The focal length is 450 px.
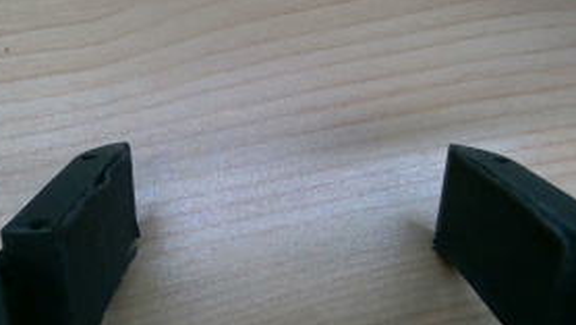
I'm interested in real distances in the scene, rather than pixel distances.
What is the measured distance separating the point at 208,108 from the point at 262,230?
3.7cm

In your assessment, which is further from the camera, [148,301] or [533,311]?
[148,301]

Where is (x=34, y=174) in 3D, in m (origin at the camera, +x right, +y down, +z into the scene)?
(-0.063, 0.003, 0.106)

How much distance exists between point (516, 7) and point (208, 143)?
4.29 inches

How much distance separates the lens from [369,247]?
0.353 feet

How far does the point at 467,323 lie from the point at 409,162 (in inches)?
1.56

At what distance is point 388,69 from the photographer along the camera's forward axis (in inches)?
5.22

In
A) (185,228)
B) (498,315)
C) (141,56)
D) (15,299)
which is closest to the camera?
(15,299)

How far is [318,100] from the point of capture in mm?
125

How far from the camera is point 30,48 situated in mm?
123

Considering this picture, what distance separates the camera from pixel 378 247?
0.354ft

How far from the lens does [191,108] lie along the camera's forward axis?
12.0 centimetres

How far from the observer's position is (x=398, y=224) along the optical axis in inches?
4.38

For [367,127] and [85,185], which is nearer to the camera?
[85,185]

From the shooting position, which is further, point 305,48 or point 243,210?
point 305,48

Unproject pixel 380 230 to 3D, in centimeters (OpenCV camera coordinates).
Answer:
(2.1, 1.6, 11.0)

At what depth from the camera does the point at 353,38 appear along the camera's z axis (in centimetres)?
13.7

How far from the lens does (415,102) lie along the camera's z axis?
0.420ft

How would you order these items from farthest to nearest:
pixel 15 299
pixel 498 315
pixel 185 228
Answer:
pixel 185 228
pixel 498 315
pixel 15 299

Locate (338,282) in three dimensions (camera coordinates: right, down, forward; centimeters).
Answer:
(1.1, 2.7, 10.3)

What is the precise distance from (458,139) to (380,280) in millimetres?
46

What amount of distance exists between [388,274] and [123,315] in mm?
59

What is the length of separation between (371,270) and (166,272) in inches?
1.83
